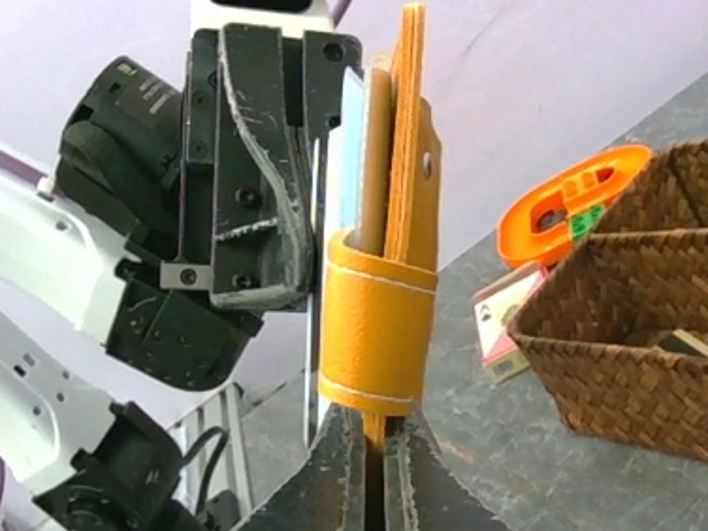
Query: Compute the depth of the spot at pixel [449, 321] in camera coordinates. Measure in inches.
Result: The camera is 27.6 inches from the spot at pixel [449, 321].
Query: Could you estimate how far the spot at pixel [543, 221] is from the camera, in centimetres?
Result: I'd estimate 71.2 centimetres.
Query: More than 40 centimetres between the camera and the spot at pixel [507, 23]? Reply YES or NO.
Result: YES
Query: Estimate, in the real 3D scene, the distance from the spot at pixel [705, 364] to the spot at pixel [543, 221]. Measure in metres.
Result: The distance is about 0.369 metres.
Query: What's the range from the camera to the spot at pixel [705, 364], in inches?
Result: Maybe 13.9 inches.
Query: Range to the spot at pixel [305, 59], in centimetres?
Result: Its depth is about 29.3 centimetres.
